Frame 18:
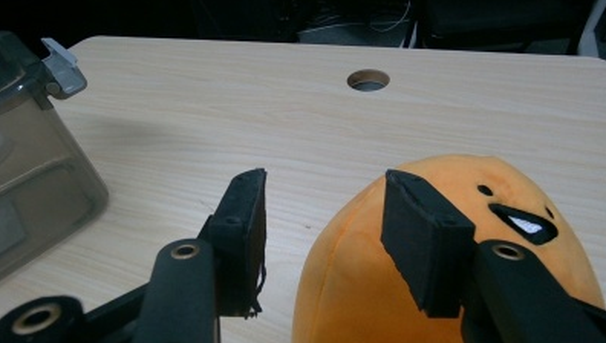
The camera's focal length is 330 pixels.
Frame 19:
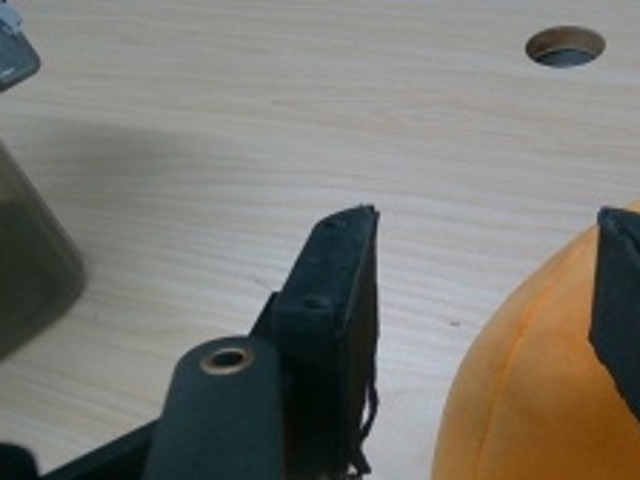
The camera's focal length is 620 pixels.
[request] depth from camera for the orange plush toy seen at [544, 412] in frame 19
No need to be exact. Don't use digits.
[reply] Nine centimetres.
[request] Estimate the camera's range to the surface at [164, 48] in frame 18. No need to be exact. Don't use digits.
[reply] Fifty-three centimetres.
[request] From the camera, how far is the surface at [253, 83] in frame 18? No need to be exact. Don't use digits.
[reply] Forty-two centimetres.
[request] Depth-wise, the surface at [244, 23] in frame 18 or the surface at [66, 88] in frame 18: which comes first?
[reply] The surface at [66, 88] in frame 18.
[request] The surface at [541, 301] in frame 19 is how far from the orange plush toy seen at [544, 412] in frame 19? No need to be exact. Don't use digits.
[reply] Two centimetres.
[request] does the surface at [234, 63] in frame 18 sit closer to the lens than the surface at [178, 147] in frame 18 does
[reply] No.
